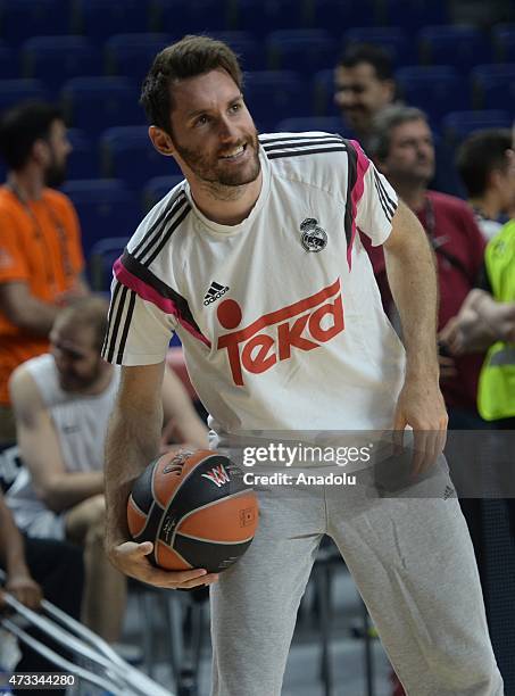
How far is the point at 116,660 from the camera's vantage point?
7.26 m

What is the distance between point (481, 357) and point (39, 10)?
447 inches

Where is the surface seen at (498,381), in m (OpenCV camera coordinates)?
(0.77, 0.11, 7.95)

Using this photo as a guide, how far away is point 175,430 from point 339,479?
3.63 metres

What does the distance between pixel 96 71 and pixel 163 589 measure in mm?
10414

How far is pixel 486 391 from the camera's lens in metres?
8.01

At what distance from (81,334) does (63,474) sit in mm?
513

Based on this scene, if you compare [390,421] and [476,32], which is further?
[476,32]

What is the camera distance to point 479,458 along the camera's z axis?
7.47 m

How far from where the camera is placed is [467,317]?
26.6 feet

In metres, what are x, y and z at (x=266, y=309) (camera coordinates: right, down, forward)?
(0.02, -0.08, 5.32)

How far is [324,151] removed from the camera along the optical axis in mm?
5443

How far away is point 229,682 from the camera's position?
524 cm

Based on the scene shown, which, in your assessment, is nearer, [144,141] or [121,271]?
[121,271]

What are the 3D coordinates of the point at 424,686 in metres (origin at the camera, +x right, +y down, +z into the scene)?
(0.37, 0.74, 5.45)

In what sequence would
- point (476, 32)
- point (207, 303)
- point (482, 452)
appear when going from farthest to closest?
point (476, 32), point (482, 452), point (207, 303)

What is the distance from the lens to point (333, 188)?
5389 mm

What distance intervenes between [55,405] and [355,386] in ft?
12.7

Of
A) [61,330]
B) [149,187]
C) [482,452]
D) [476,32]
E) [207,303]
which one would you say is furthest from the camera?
[476,32]

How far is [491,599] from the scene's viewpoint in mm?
7275

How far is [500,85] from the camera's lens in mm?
18443

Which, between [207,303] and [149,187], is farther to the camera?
[149,187]

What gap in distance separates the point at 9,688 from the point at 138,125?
1080cm
